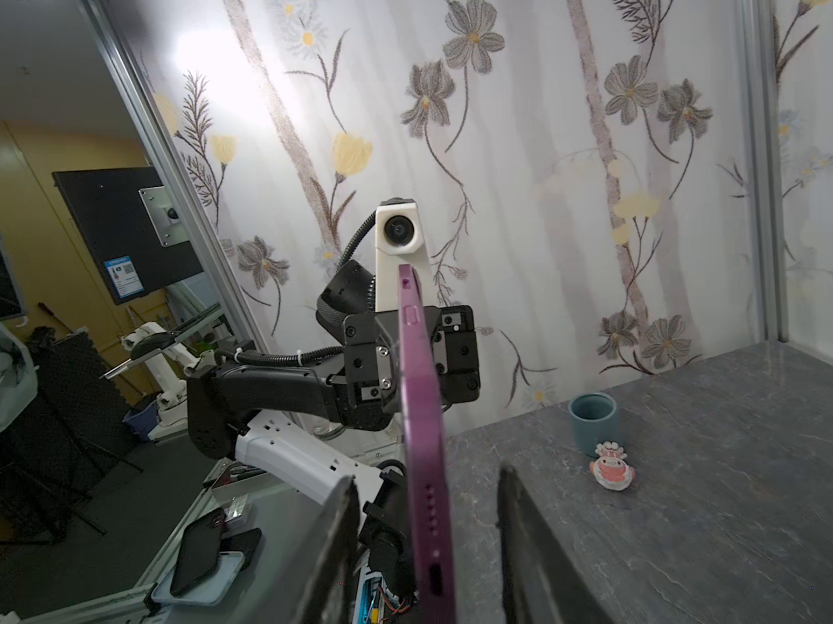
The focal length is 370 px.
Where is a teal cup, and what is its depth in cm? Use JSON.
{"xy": [592, 409], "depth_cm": 63.7}
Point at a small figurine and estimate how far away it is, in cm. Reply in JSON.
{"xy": [614, 474], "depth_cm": 53.7}
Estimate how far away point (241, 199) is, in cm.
69.0
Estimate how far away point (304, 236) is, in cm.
71.2
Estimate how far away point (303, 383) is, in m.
0.401
